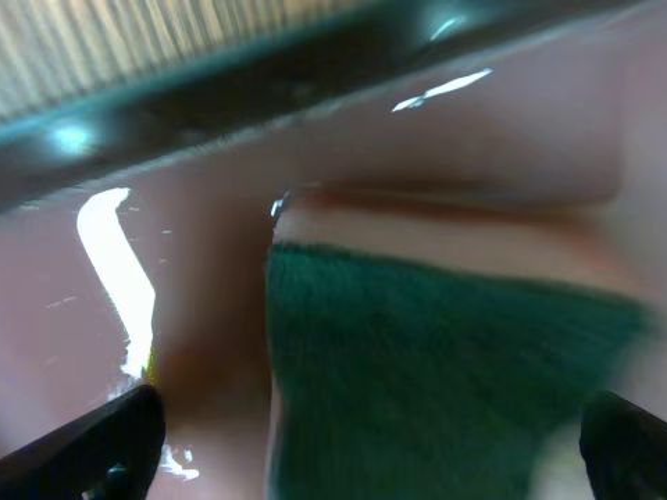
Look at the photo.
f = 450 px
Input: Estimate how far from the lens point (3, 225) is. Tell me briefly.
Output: About 8.7 cm from the camera.
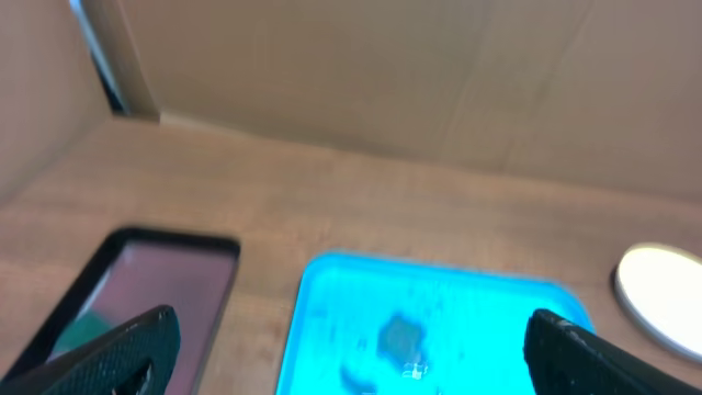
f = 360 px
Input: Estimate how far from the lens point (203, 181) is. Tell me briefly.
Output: About 64.2 cm from the camera.
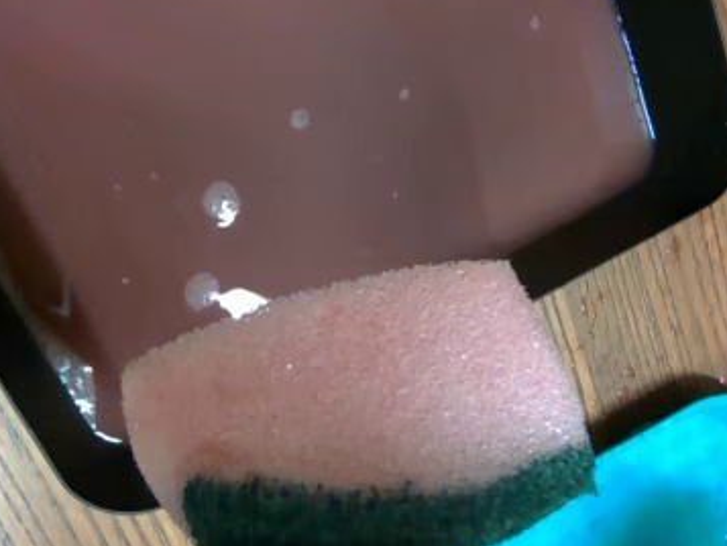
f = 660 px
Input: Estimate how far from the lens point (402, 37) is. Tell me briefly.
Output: About 24.9 cm from the camera.
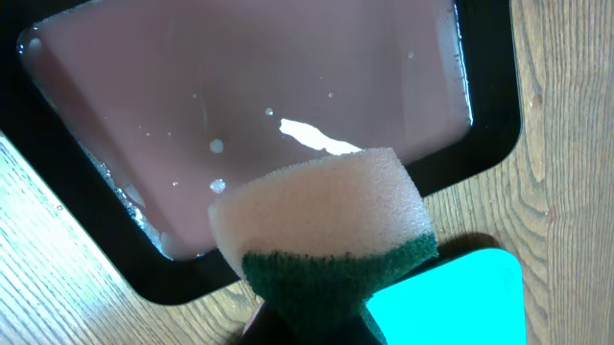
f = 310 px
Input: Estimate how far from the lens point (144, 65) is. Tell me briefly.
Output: About 18.1 cm from the camera.
